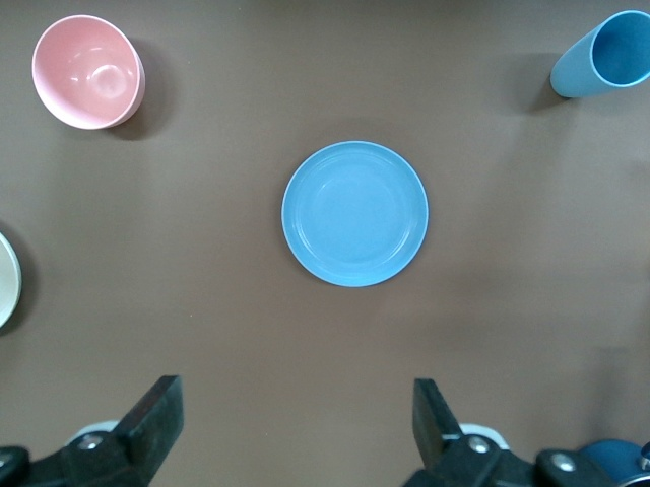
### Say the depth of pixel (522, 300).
Depth: 57.0 cm.

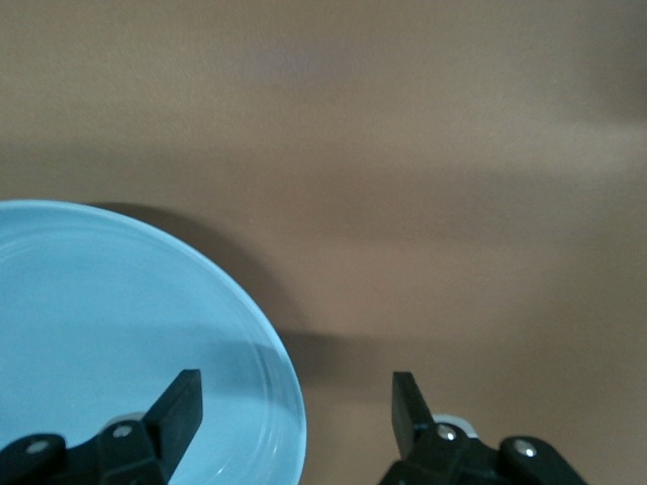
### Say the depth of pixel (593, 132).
Depth: 16.3 cm.

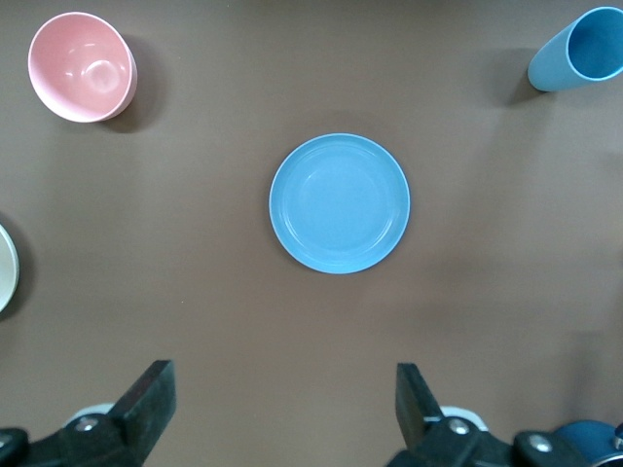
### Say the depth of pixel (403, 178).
Depth: 52.9 cm.

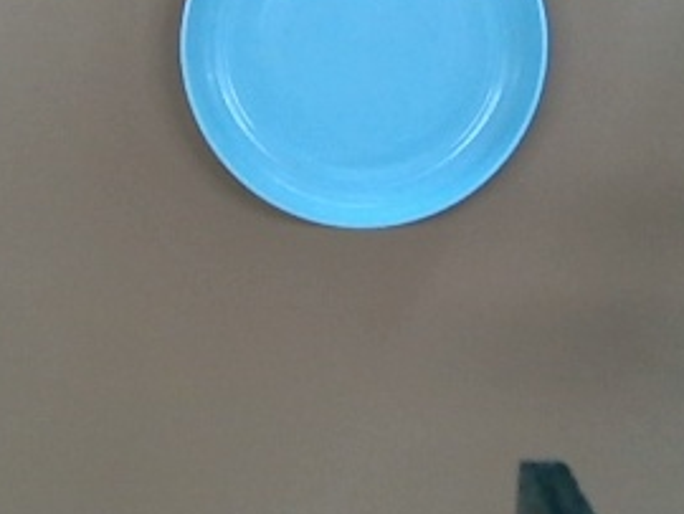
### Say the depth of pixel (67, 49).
Depth: 54.1 cm.

